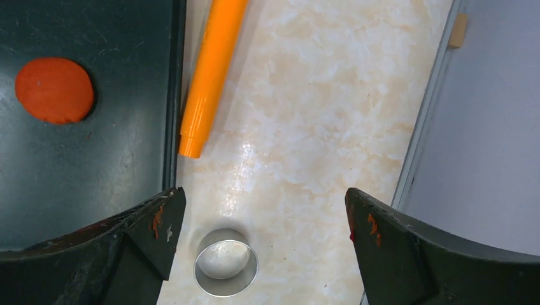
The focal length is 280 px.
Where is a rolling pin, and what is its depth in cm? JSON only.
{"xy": [225, 15], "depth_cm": 27.3}
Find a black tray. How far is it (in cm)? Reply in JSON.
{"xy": [83, 168], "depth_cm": 28.6}
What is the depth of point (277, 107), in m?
0.33
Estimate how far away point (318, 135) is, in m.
0.35
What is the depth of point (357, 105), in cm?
36.0
